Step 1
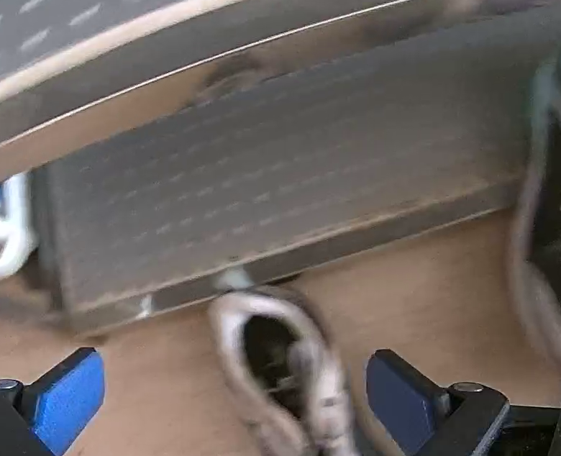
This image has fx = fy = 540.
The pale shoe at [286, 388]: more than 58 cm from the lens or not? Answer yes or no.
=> No
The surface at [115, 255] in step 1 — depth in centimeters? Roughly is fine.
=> 42 cm
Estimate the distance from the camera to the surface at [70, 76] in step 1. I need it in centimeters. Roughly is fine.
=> 15 cm
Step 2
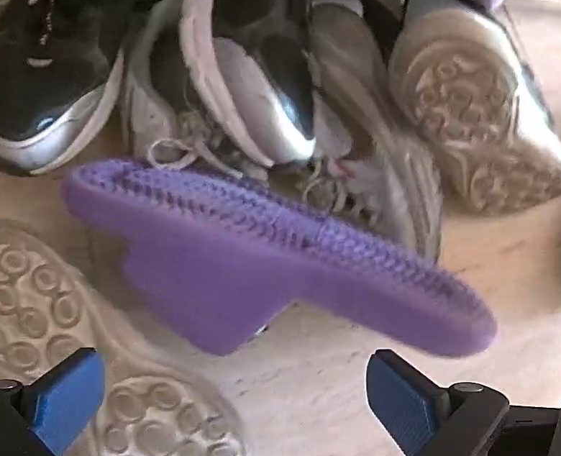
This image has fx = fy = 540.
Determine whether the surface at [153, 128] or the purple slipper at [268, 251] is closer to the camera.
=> The purple slipper at [268, 251]
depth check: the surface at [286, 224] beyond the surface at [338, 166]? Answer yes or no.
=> No
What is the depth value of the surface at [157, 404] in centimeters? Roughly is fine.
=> 30 cm
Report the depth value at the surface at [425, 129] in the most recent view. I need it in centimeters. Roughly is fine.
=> 34 cm
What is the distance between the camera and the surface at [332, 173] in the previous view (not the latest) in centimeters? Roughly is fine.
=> 41 cm
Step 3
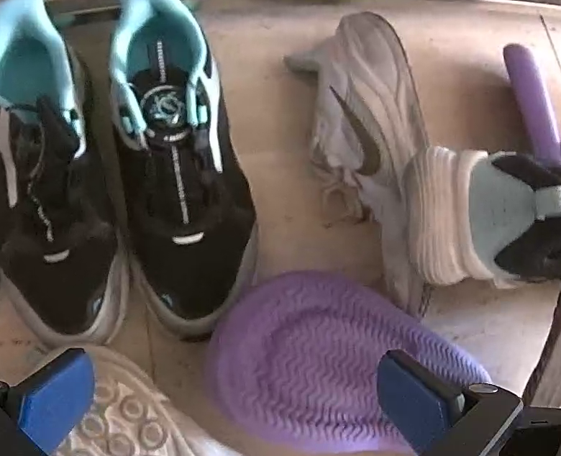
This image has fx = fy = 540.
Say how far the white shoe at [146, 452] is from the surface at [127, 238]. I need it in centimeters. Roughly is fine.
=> 16 cm
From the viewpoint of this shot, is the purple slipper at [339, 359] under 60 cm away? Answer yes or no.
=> Yes
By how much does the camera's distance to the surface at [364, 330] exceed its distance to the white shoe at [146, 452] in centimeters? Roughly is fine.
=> 5 cm
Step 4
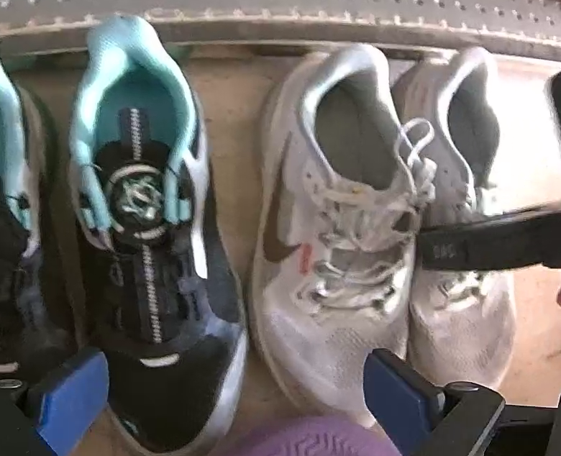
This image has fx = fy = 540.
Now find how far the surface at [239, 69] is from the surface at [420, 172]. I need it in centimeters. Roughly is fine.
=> 16 cm
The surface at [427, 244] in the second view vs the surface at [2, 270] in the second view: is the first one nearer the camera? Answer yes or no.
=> No
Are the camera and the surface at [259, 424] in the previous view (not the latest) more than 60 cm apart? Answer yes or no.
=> No
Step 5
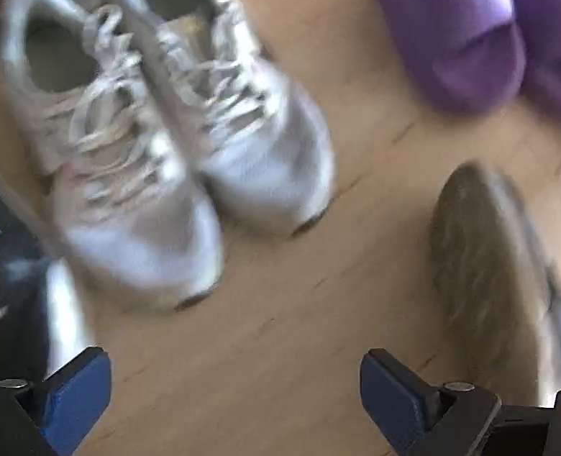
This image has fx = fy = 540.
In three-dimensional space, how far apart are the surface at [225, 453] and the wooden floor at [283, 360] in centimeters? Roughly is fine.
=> 8 cm
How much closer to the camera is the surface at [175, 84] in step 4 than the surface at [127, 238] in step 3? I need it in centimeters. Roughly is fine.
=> 9 cm
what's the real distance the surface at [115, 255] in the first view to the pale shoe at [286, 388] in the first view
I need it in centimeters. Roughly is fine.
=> 18 cm
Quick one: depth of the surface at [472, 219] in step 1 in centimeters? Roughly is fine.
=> 41 cm
